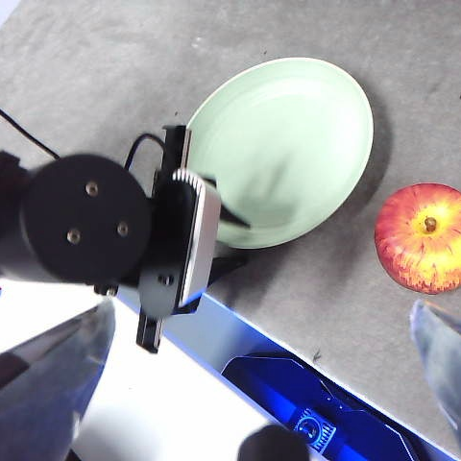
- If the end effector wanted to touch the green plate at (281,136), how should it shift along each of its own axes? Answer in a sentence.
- 0.6 inches right, 0.1 inches up and 12.5 inches forward to get there.
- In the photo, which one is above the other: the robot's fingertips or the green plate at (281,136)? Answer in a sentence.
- In the photo, the green plate at (281,136) is above the robot's fingertips.
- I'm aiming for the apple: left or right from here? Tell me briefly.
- Should be right.
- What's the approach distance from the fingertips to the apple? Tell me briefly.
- Estimated 5.7 inches.
